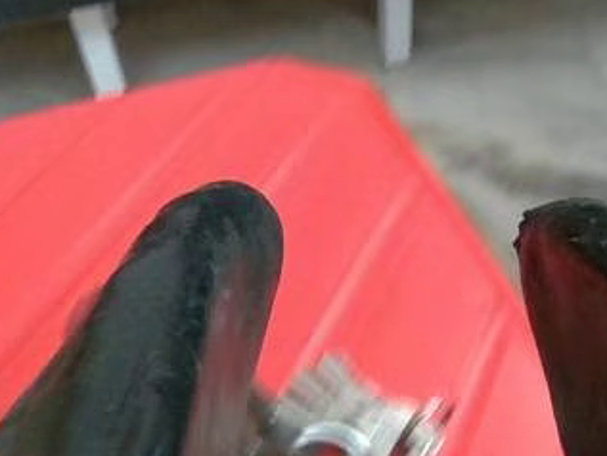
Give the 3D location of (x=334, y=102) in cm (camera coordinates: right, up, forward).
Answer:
(1.3, 5.5, 33.6)

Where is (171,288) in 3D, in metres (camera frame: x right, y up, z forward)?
(-0.012, -0.005, 0.069)

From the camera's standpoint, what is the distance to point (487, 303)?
0.817ft

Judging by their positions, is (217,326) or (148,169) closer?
(217,326)

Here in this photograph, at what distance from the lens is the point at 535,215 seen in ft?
0.308

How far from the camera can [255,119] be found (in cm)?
33.0

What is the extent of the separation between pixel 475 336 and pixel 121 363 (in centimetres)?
19.2

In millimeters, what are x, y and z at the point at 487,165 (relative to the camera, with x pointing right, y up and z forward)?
(233, 80, 966)

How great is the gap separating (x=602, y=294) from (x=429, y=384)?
163 millimetres

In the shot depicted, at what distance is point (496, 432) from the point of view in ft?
0.704

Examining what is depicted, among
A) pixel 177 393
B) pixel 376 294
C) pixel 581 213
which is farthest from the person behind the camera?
pixel 376 294

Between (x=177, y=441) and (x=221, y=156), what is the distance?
0.259m

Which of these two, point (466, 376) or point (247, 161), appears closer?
point (466, 376)

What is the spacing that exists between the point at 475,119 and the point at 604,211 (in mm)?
982

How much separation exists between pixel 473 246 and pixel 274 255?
0.586 feet

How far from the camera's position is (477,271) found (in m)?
0.260

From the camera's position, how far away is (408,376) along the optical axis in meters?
0.229

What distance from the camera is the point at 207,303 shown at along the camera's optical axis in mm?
69

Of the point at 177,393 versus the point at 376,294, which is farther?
the point at 376,294

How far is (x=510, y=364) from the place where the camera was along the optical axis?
231mm

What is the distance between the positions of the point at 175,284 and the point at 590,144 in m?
0.989

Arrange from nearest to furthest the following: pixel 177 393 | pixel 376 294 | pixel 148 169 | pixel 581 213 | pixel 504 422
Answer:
pixel 177 393 → pixel 581 213 → pixel 504 422 → pixel 376 294 → pixel 148 169

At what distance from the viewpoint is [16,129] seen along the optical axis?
33.7 centimetres
